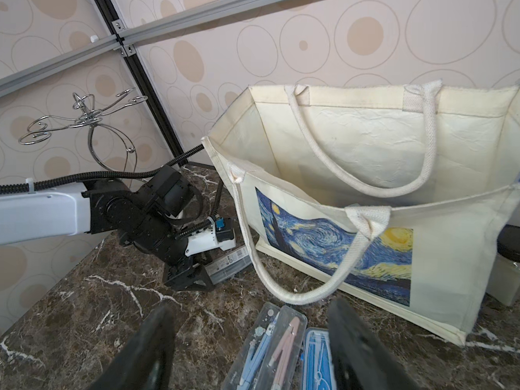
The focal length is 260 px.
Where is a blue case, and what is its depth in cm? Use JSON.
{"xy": [317, 379], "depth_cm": 35.5}
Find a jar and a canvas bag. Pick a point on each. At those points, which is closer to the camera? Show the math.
Jar: at (518, 246), depth ≈ 32.6 cm
Canvas bag: at (376, 181), depth ≈ 41.6 cm
Comparison: 32.6 < 41.6
Closer: jar
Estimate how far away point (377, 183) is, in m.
0.417
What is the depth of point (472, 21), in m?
0.355
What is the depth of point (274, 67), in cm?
56.4
